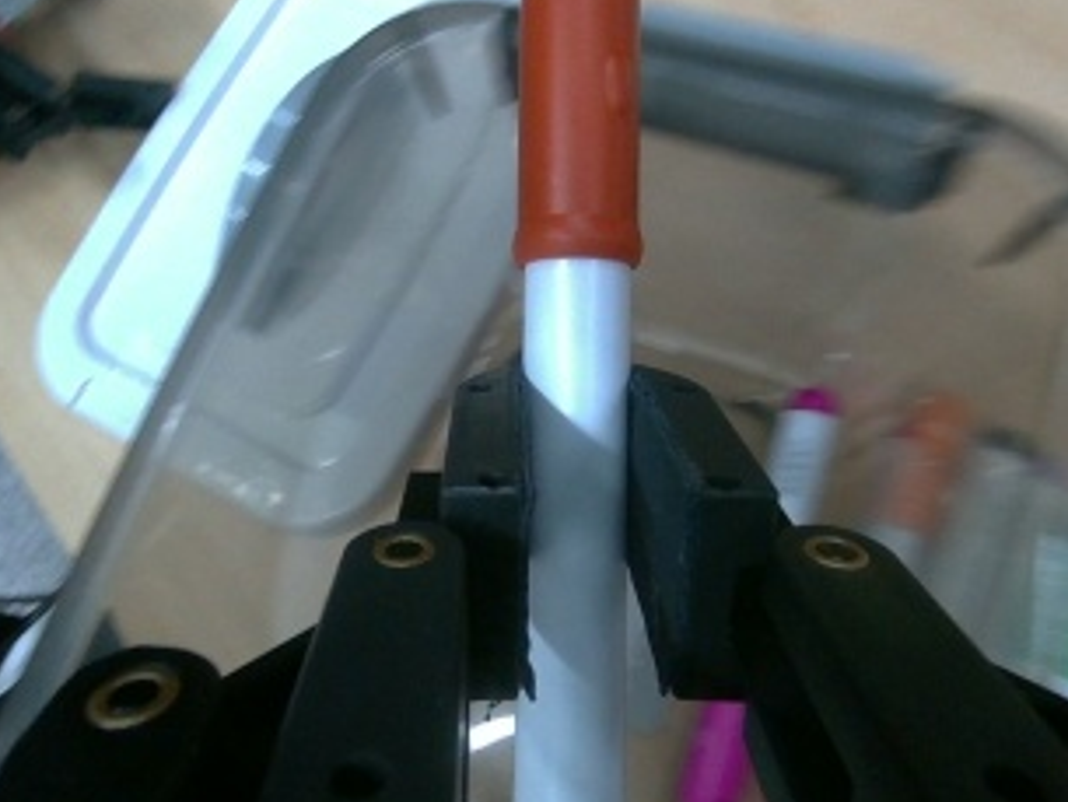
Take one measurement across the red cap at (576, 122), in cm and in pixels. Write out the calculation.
Physical size ≈ 1.6 cm
Edge pixels: (523, 122), (639, 122)
Size in the image = 639 - 523 = 116 px
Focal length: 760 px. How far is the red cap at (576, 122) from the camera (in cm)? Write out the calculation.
Distance = focal length · physical size / size in the image = 760 · 1.6 / 116 = 10.5 cm
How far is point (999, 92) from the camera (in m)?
0.27
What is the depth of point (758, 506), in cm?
7.0
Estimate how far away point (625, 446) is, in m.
0.10
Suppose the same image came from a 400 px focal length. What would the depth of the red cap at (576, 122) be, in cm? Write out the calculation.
Distance = focal length · physical size / size in the image = 400 · 1.6 / 116 = 5.5 cm
